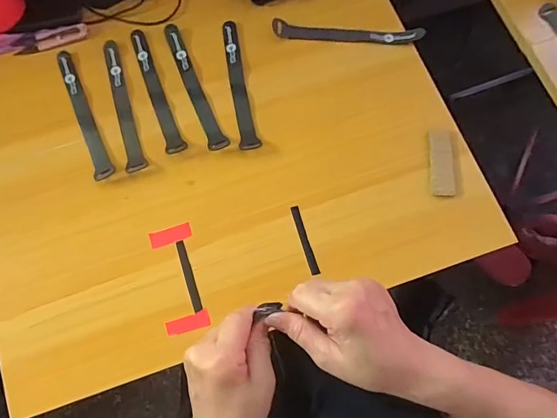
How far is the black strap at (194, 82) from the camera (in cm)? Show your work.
Endpoints: (165, 27), (221, 149)
Physical size: about 17.1 cm
Size in pixels = sqrt((221 - 165)^2 + (149 - 27)^2) = 134 px
Focal length: about 400 px
Depth = focal length * physical size / size in pixels = 400 * 17.1 / 134 = 51.0 cm
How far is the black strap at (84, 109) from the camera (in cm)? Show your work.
Endpoints: (64, 50), (105, 179)
Physical size: about 16.9 cm
Size in pixels = sqrt((105 - 64)^2 + (179 - 50)^2) = 135 px
Depth = focal length * physical size / size in pixels = 400 * 16.9 / 135 = 50.1 cm
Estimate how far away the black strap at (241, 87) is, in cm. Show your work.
Endpoints: (230, 20), (250, 149)
Physical size: about 16.6 cm
Size in pixels = sqrt((250 - 230)^2 + (149 - 20)^2) = 131 px
Depth = focal length * physical size / size in pixels = 400 * 16.6 / 131 = 50.7 cm
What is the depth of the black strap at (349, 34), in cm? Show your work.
Endpoints: (272, 28), (423, 37)
Physical size: about 19.7 cm
Size in pixels = sqrt((423 - 272)^2 + (37 - 28)^2) = 151 px
Depth = focal length * physical size / size in pixels = 400 * 19.7 / 151 = 52.2 cm
